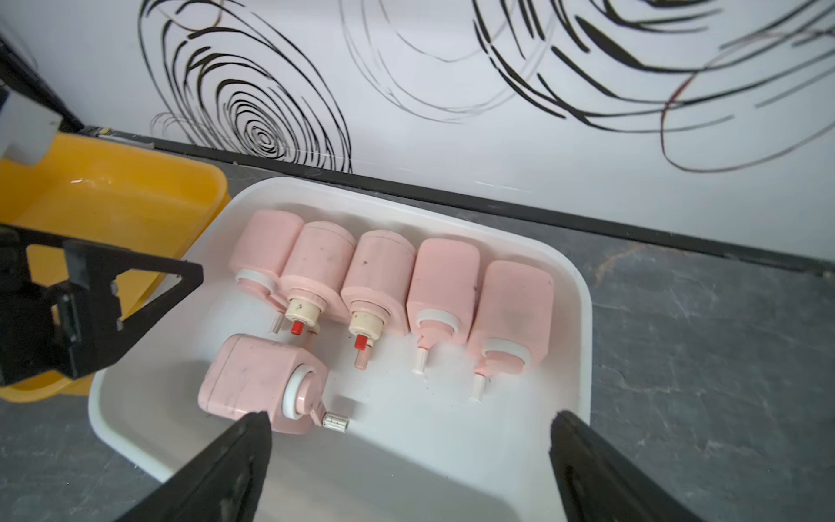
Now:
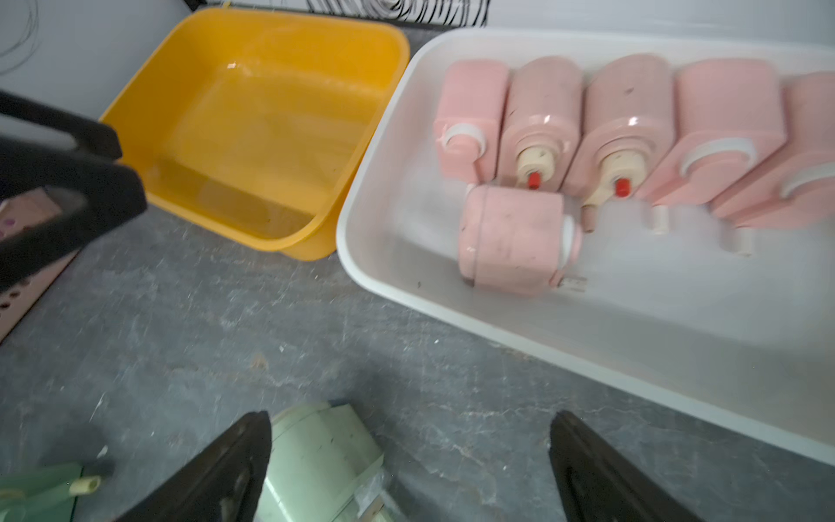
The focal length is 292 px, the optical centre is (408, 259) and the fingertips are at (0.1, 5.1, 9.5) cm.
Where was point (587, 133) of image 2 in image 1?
[341, 290]
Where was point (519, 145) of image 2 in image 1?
[289, 294]
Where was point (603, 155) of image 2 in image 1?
[351, 310]
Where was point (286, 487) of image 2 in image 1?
out of view
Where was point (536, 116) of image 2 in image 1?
[292, 276]
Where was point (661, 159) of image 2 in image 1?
[404, 314]
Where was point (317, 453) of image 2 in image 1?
out of view
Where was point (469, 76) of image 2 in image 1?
[264, 227]
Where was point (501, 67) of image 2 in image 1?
[295, 221]
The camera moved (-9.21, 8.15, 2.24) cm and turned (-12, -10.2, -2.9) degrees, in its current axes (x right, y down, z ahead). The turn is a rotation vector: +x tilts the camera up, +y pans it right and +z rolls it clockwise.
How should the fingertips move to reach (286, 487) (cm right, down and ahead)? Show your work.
Match in image 1: out of view, so can't triangulate
Depth by eye ≈ 16.1 cm
Right of the camera ≈ -6.8 cm
Down from the camera ≈ 11.8 cm
From the fingertips = (right, down, depth) - fingertips = (-6.8, 11.8, 16.1) - (0.1, 5.1, 9.5) = (-6.9, 6.7, 6.6) cm
Between the fingers? no
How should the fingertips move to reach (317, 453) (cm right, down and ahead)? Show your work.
Match in image 1: out of view, so can't triangulate
Depth by eye ≈ 17.4 cm
Right of the camera ≈ -5.4 cm
Down from the camera ≈ 10.8 cm
From the fingertips = (right, down, depth) - fingertips = (-5.4, 10.8, 17.4) - (0.1, 5.1, 9.5) = (-5.5, 5.7, 7.9) cm
Between the fingers? no
